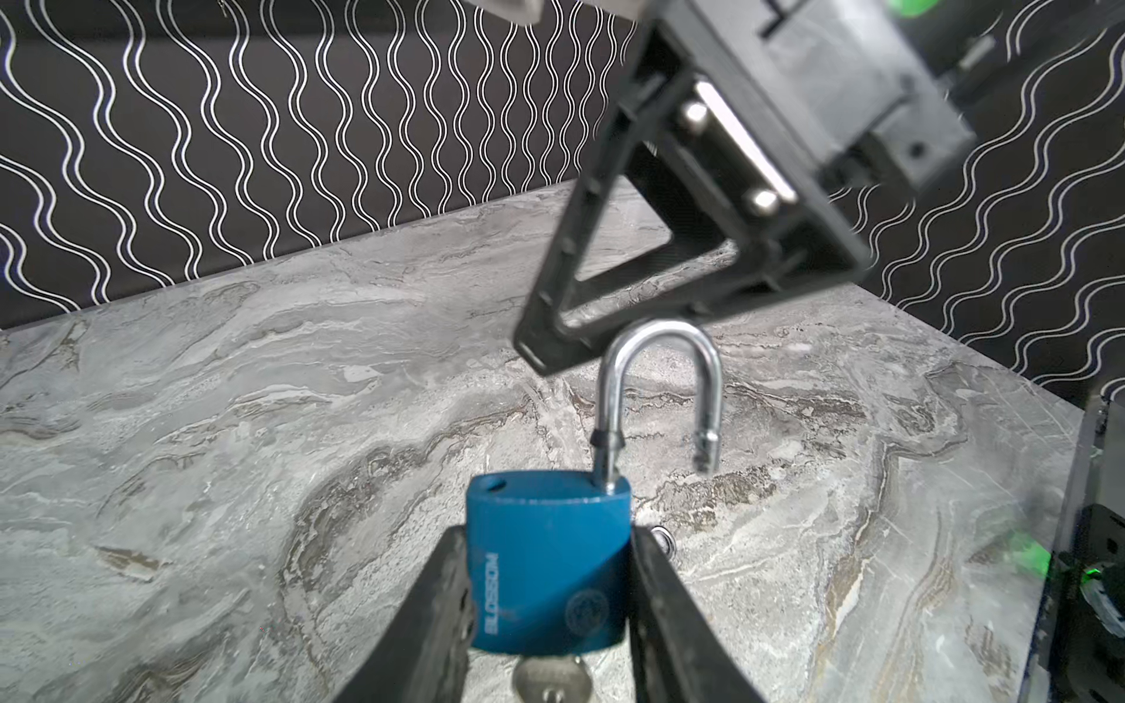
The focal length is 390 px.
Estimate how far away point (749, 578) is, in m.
0.293
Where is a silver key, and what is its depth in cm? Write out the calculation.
Pixel: (548, 679)
Opposite edges: (512, 679), (591, 679)
Span in the image = 591 - 512 = 79 px
Physical span ≈ 1.7 cm
Depth = focal length * physical span / span in the image = 390 * 1.7 / 79 = 8.4 cm
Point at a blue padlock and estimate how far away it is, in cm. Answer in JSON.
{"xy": [545, 521], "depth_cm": 8.3}
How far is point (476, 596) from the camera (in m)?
0.084
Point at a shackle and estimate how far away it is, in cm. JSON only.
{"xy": [642, 333], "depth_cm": 9.3}
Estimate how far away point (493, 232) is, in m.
0.584
